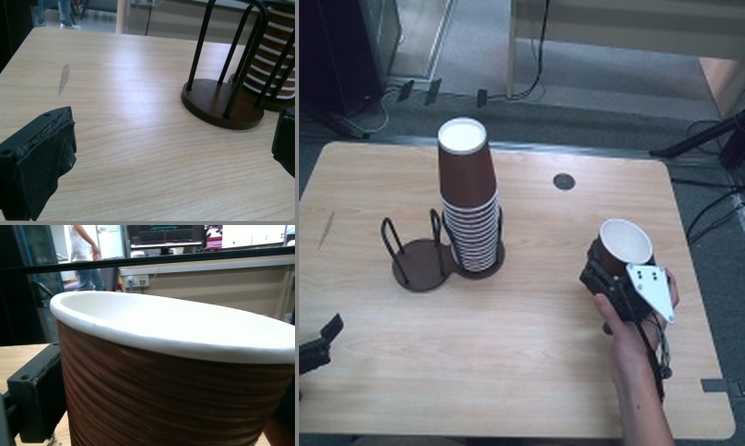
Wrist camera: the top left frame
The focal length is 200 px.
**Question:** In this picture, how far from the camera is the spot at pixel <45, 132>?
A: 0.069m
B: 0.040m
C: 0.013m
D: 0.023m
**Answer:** A

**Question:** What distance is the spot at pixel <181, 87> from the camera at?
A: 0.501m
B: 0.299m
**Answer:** B

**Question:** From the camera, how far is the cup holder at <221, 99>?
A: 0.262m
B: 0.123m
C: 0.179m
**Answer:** A

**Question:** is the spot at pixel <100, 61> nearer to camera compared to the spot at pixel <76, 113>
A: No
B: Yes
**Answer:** A

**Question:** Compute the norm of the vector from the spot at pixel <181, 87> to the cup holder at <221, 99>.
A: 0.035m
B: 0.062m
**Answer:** B

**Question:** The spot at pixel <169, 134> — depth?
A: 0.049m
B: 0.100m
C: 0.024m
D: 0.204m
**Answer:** D

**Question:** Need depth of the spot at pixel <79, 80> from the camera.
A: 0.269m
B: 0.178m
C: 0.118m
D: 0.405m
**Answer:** A

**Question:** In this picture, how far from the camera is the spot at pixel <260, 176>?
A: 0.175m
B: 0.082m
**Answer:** A

